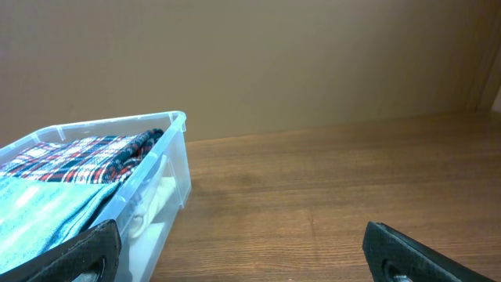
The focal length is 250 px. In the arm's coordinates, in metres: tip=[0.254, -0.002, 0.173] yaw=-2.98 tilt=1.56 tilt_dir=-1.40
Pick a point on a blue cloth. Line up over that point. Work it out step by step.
Blue cloth: at (48, 208)
Where the gripper would land: below the picture
Gap right in the picture ≈ -0.191 m
Gap up in the picture ≈ 0.107 m
Picture right, in the arm's axes = (cos(yaw), sin(yaw)) = (cos(-2.98), sin(-2.98)) = (-0.987, -0.161)
Picture up, in the arm's axes = (-sin(yaw), cos(yaw)) = (0.161, -0.987)
Move = gap right × picture right + gap up × picture up = -0.191 × (-0.987, -0.161) + 0.107 × (0.161, -0.987) = (0.206, -0.075) m
New position = tip + move = (0.254, -0.002) + (0.206, -0.075) = (0.460, -0.077) m
Length of the move = √(0.206² + (-0.075)²) = 0.219 m
Already lined up (within 0.02 m)? 0.219 ≥ 0.02, so no
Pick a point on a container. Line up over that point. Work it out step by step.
Container: at (162, 171)
Where the gripper would land: below the picture
Gap right in the picture ≈ -0.125 m
Gap up in the picture ≈ 0.206 m
Picture right, in the arm's axes = (cos(yaw), sin(yaw)) = (cos(-2.98), sin(-2.98)) = (-0.987, -0.161)
Picture up, in the arm's axes = (-sin(yaw), cos(yaw)) = (0.161, -0.987)
Move = gap right × picture right + gap up × picture up = -0.125 × (-0.987, -0.161) + 0.206 × (0.161, -0.987) = (0.157, -0.183) m
New position = tip + move = (0.254, -0.002) + (0.157, -0.183) = (0.411, -0.185) m
Length of the move = √(0.157² + (-0.183)²) = 0.241 m
Already lined up (within 0.02 m)? 0.241 ≥ 0.02, so no
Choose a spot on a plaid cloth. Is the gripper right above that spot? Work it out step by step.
Plaid cloth: at (98, 160)
Where the gripper would land: below the picture
Gap right in the picture ≈ -0.200 m
Gap up in the picture ≈ 0.204 m
Picture right, in the arm's axes = (cos(yaw), sin(yaw)) = (cos(-2.98), sin(-2.98)) = (-0.987, -0.161)
Picture up, in the arm's axes = (-sin(yaw), cos(yaw)) = (0.161, -0.987)
Move = gap right × picture right + gap up × picture up = -0.200 × (-0.987, -0.161) + 0.204 × (0.161, -0.987) = (0.230, -0.169) m
New position = tip + move = (0.254, -0.002) + (0.230, -0.169) = (0.484, -0.171) m
Length of the move = √(0.230² + (-0.169)²) = 0.285 m
Lined up (within 0.02 m)? 0.285 ≥ 0.02, so no
